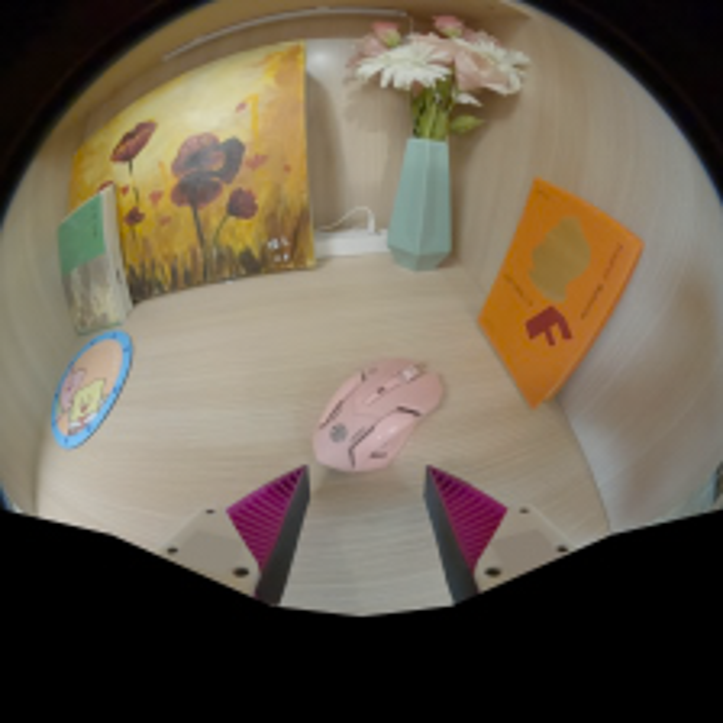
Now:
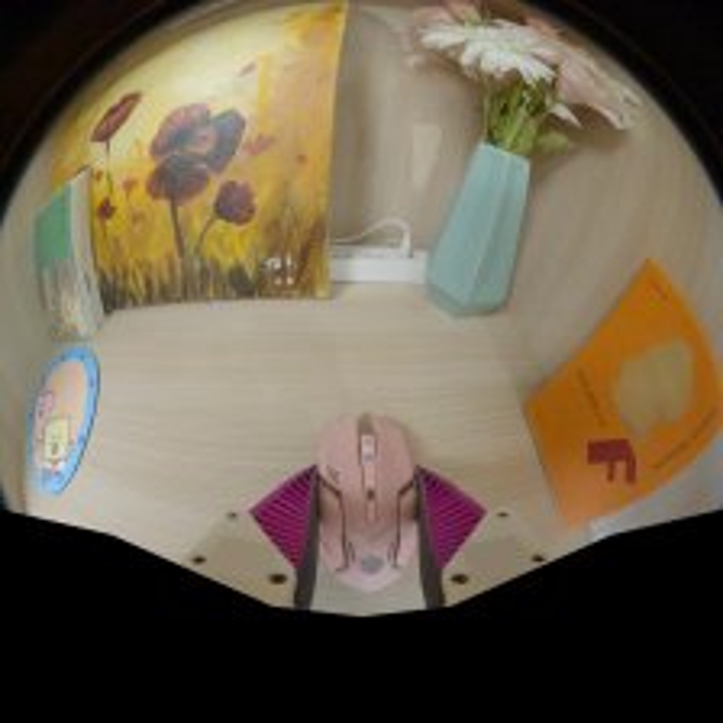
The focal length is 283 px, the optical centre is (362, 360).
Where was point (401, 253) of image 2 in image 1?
[369, 231]
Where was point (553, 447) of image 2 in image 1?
[502, 340]
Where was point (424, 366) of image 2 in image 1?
[391, 301]
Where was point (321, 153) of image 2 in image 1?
[300, 163]
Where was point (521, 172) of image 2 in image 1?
[441, 152]
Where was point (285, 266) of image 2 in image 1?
[282, 245]
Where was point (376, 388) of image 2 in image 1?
[355, 316]
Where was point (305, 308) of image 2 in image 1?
[299, 277]
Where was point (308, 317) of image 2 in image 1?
[302, 281]
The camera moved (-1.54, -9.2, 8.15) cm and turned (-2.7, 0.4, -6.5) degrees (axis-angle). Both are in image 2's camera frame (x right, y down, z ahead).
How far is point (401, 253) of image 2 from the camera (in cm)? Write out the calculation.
In image 1: (369, 231)
Lens distortion: too large to triangulate
Depth by eye ≈ 33.4 cm
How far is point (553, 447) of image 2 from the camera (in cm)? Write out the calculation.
In image 1: (502, 340)
Lens distortion: too large to triangulate
Depth by eye ≈ 19.4 cm
